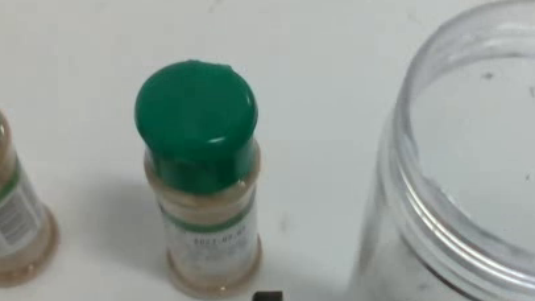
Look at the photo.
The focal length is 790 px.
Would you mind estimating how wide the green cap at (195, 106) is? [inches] 1.3 in
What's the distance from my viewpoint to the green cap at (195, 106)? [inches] 9.3 in
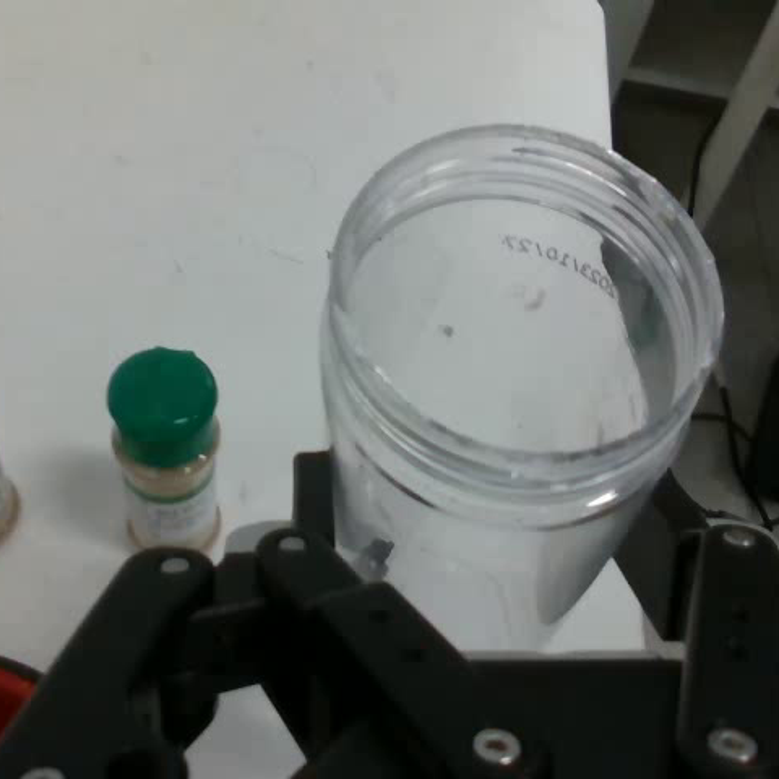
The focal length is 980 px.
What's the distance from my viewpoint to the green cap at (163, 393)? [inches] 12.5 in
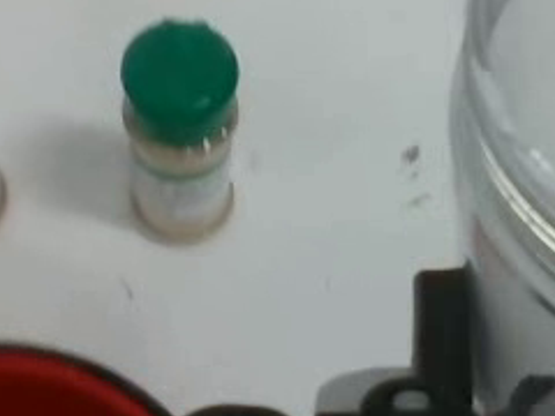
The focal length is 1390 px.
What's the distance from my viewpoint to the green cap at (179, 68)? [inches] 17.1 in
